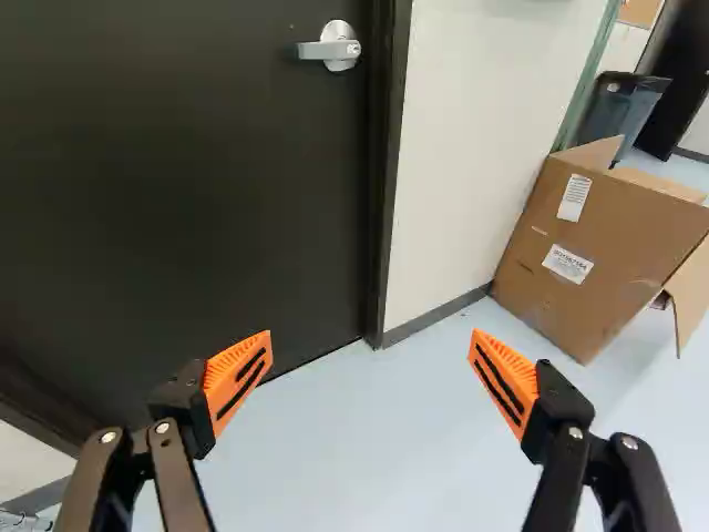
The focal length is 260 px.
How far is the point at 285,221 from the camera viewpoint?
28.66 inches

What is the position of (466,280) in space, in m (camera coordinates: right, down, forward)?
(0.472, 0.014, 1.213)

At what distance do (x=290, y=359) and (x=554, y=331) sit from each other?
1117 millimetres

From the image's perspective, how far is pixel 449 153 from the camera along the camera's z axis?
0.762 metres

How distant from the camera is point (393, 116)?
58.7 cm

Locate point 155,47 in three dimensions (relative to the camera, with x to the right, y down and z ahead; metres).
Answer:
(-0.342, -0.377, 0.417)

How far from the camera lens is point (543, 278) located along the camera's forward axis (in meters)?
1.097

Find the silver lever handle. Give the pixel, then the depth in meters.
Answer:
(330,47), 0.469 meters

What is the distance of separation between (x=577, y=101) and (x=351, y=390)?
133.6 centimetres

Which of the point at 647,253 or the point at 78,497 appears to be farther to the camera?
the point at 647,253

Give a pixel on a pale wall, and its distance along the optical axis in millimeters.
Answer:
(476, 145), 799 millimeters

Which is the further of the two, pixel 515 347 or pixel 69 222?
pixel 515 347

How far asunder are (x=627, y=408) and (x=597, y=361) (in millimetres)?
196

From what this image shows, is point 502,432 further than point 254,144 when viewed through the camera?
Yes

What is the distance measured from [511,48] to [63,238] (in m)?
1.125

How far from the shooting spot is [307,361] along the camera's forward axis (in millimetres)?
1090

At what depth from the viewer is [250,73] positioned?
49.3cm

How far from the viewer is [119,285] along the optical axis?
613 mm

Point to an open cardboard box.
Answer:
(620, 222)

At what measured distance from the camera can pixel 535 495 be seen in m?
0.083
